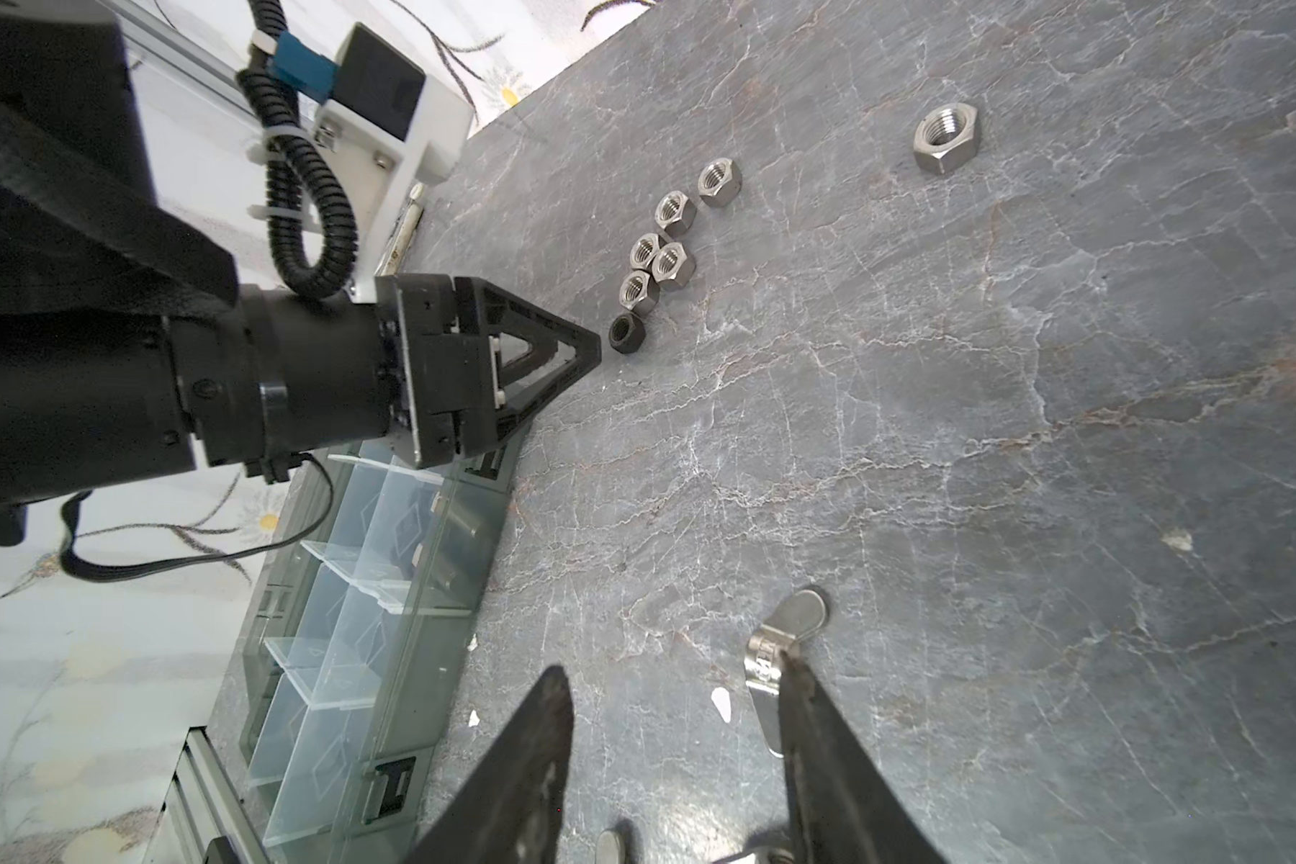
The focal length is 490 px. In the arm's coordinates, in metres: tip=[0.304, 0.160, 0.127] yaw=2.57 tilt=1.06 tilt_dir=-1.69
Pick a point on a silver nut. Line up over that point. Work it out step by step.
Silver nut: at (949, 130)
Spot straight below the gripper: (866, 674)
Error right in the image ~ 0.076 m
Error up in the image ~ 0.203 m
Image right, in the arm's axes = (cos(yaw), sin(yaw)) = (cos(2.57), sin(2.57)) = (-0.841, 0.541)
Image up, in the arm's axes = (-sin(yaw), cos(yaw)) = (-0.541, -0.841)
Move = error right * image right + error up * image up = 0.076 * (-0.841, 0.541) + 0.203 * (-0.541, -0.841) = (-0.174, -0.130) m
New position = tip + move = (0.304, 0.160) + (-0.174, -0.130) = (0.130, 0.030) m
Distance to move = sqrt((-0.174)**2 + (-0.130)**2) = 0.217 m
Lined up to begin with (within 0.02 m)? 0.217 >= 0.02, so no
